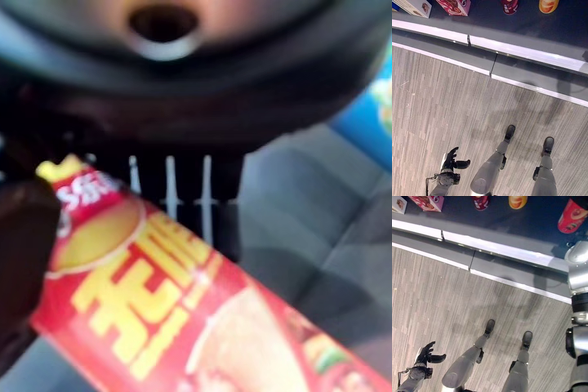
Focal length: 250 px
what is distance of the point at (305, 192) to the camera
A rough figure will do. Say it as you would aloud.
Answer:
two hundred sixty-one millimetres
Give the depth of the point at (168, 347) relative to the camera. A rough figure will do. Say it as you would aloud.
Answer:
seventy-one millimetres
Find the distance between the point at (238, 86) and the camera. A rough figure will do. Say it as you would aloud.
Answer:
fifty millimetres
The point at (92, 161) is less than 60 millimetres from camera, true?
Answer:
nope
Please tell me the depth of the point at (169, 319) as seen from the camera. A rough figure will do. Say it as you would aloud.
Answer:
seventy-four millimetres
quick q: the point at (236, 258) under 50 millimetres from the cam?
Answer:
nope
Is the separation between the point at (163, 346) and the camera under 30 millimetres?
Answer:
nope
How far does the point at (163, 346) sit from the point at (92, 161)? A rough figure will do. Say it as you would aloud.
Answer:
seventy-two millimetres
